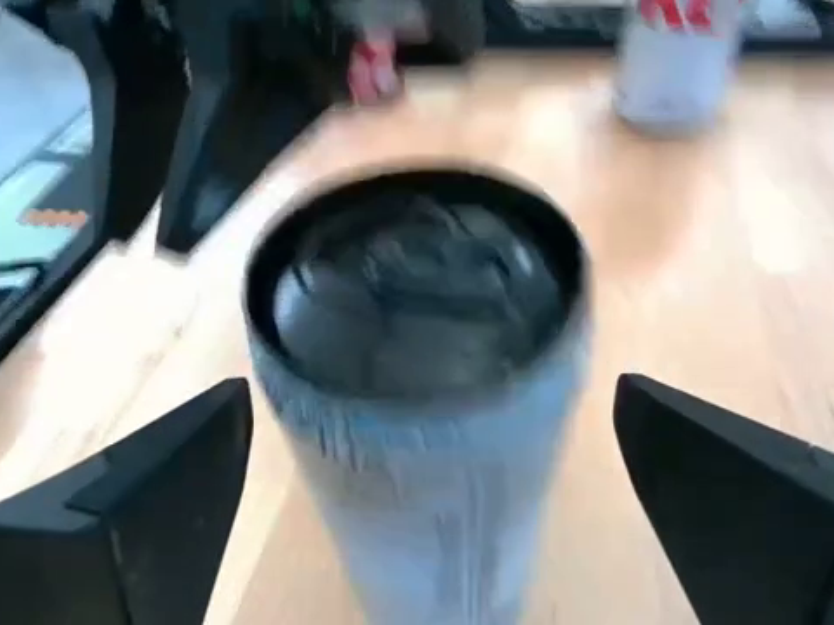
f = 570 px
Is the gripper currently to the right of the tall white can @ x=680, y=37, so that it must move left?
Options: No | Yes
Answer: No
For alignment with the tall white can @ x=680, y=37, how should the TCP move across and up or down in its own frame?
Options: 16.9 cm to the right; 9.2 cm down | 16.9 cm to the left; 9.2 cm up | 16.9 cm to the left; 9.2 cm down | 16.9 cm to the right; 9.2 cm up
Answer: 16.9 cm to the right; 9.2 cm up
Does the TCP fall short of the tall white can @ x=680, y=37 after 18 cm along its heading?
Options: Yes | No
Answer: Yes
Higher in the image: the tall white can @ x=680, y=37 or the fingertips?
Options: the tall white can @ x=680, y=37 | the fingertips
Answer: the tall white can @ x=680, y=37
